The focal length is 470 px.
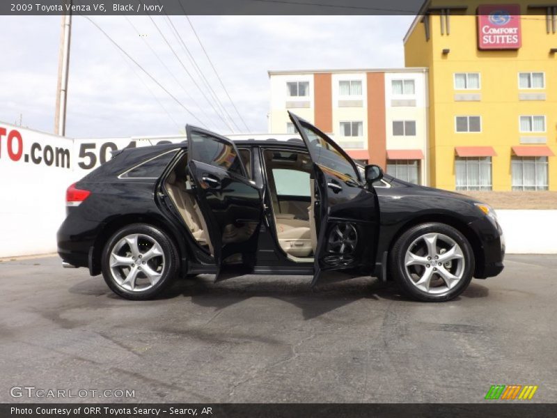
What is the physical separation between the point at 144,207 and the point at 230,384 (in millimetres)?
2564

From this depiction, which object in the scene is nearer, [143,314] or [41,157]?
[143,314]

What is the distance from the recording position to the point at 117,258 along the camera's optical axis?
15.6 feet

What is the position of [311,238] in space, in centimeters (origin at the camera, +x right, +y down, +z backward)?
(34, 30, -485)

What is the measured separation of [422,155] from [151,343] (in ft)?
114

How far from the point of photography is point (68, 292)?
18.1 feet

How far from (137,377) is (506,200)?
3169cm

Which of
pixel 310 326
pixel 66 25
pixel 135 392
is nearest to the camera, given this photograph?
pixel 135 392

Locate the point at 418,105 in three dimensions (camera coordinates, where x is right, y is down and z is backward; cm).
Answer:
(1076, -797, -3644)

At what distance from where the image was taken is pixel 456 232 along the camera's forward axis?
179 inches

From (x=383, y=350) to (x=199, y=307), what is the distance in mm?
2010

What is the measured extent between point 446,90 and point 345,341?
35.5m

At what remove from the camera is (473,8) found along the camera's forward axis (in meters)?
35.0

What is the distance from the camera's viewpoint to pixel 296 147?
16.1 ft

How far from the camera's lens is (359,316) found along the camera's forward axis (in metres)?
4.15

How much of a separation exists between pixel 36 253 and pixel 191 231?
883 cm

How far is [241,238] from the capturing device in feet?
14.7

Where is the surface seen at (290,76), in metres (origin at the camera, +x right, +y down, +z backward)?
(0.94, -10.13, -36.31)

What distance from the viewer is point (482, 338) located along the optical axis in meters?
3.45

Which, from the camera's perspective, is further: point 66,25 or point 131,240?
point 66,25

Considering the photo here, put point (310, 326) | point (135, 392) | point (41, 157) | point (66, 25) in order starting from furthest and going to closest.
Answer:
point (66, 25) > point (41, 157) > point (310, 326) > point (135, 392)

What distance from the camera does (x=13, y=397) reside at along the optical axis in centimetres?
249

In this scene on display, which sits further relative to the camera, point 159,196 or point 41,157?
point 41,157
